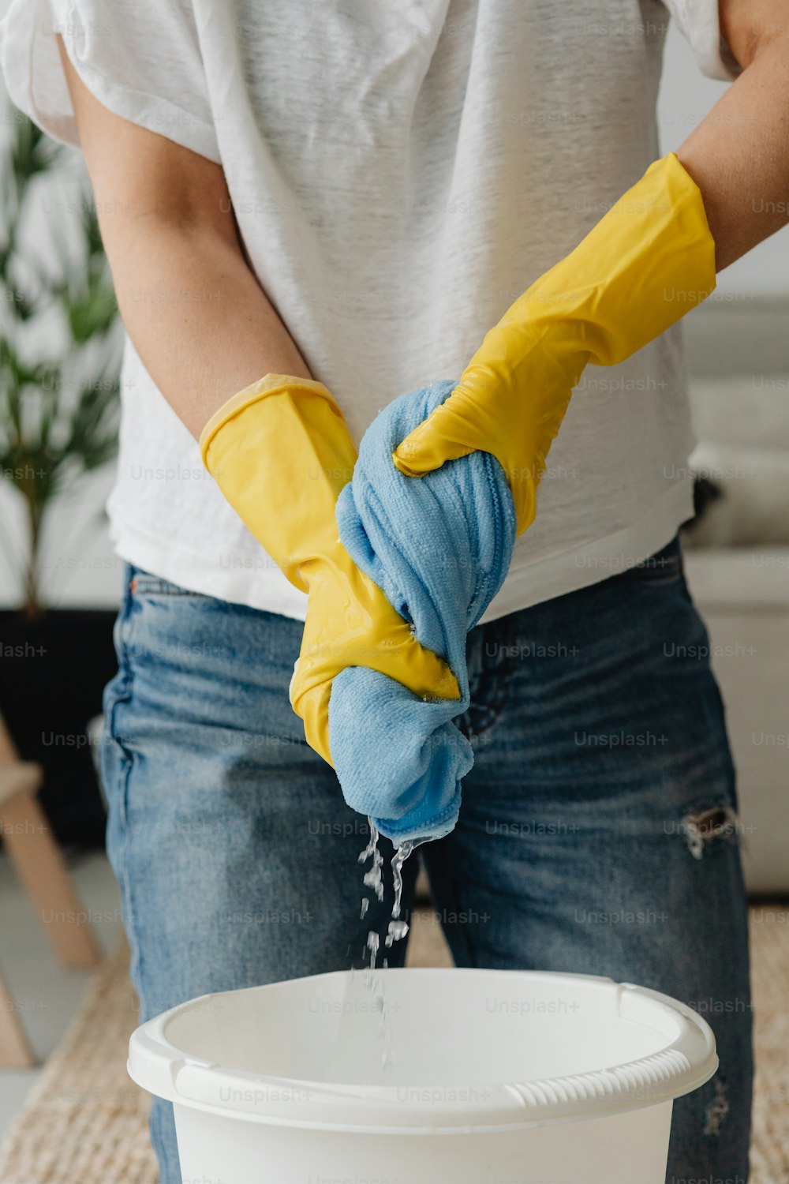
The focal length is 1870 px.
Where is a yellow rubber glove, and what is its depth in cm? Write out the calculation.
Pixel: (300, 534)
Opposite edges: (253, 385), (328, 758)
Apparent span = √((328 − 253)² + (758 − 385)²) = 380 px
Actual span ≈ 23.4 cm
Distance from the camera = focal length × actual span / apparent span = 1870 × 23.4 / 380 = 115.2 cm
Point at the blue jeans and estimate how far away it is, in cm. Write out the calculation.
Pixel: (514, 857)
Opposite edges: (106, 772), (736, 857)
Apparent span = √((736 − 106)² + (857 − 772)²) = 636 px
Actual span ≈ 44.5 cm
Distance from the camera = focal length × actual span / apparent span = 1870 × 44.5 / 636 = 130.8 cm
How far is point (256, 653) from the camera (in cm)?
130.0
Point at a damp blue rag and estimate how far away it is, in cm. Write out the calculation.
Pixel: (439, 604)
Opposite edges: (396, 842), (435, 384)
Apparent span = √((435 − 396)² + (842 − 384)²) = 460 px
Actual span ≈ 26.8 cm
Distance from the camera = focal length × actual span / apparent span = 1870 × 26.8 / 460 = 108.9 cm
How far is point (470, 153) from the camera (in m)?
1.279
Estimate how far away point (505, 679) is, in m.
1.299
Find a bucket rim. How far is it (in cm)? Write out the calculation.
Pixel: (453, 1103)
Opposite edges: (141, 1084), (713, 1061)
Apparent span = √((713 − 141)² + (1084 − 1061)²) = 572 px
Actual span ≈ 30.3 cm
Distance from the camera = focal length × actual span / apparent span = 1870 × 30.3 / 572 = 99.1 cm
